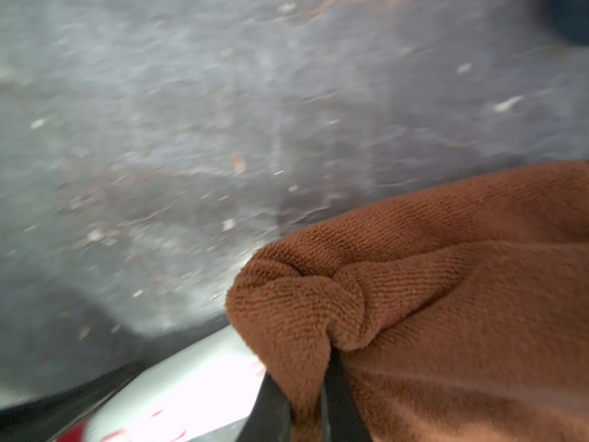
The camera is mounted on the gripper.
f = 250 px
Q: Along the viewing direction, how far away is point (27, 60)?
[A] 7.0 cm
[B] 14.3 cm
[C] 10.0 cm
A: C
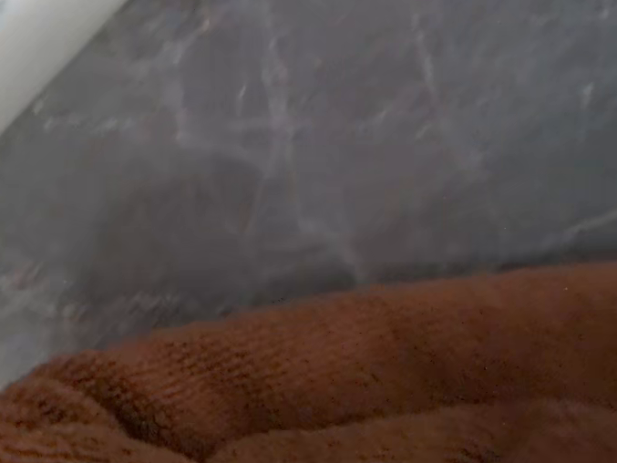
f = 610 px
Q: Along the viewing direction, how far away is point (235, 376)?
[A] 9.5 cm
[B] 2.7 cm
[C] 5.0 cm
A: A
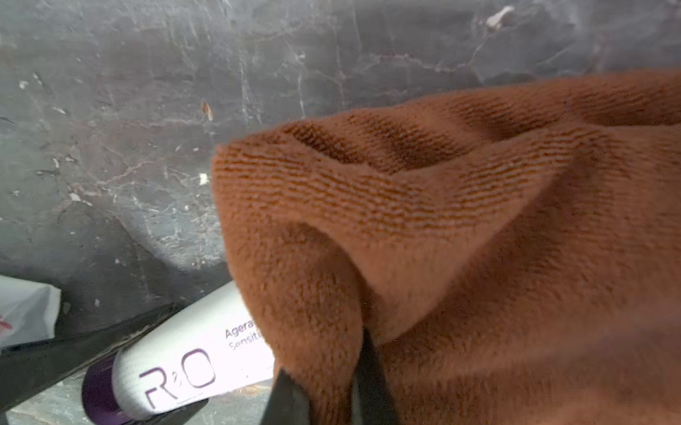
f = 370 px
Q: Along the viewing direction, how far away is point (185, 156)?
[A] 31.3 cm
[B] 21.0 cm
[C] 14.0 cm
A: C
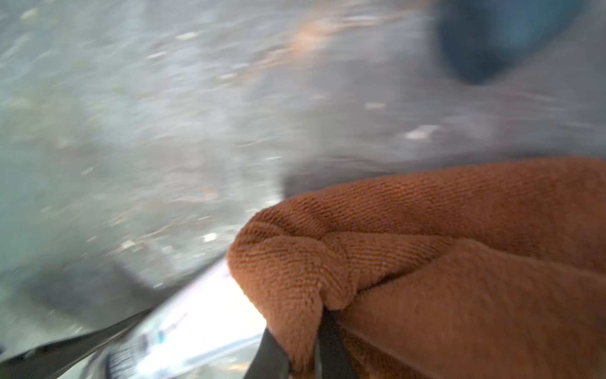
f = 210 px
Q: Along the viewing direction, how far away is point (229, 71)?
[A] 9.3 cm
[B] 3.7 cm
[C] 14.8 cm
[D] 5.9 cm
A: A
